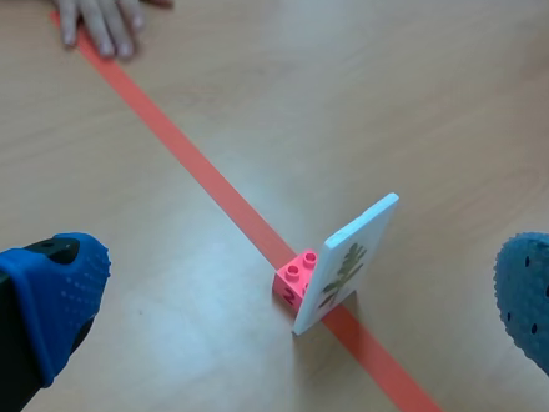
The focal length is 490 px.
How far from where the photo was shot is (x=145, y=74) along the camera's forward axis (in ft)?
1.41

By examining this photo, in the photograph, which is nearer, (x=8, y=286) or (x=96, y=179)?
(x=8, y=286)

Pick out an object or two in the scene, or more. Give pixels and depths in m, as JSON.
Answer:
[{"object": "card", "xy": [348, 262], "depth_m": 0.269}, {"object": "pink brick", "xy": [297, 277], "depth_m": 0.303}]

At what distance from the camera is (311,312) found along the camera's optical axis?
27.8cm

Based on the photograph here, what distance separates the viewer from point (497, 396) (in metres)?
0.29

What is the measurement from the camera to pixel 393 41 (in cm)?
50.1

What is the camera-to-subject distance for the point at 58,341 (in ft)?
0.30

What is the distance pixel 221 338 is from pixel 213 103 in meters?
0.21

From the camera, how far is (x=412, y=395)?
282 mm

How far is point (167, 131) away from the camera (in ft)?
1.28

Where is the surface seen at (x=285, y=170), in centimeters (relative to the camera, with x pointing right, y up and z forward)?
(0.8, 2.7, 37.8)

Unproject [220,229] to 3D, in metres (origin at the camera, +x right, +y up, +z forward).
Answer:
(-0.037, -0.016, 0.338)

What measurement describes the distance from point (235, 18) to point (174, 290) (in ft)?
1.00

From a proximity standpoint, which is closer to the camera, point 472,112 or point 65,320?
point 65,320

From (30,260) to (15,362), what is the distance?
1.8 cm

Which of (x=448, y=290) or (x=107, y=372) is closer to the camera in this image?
(x=107, y=372)

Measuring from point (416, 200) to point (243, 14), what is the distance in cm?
26.4

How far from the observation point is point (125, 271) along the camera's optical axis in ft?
1.01
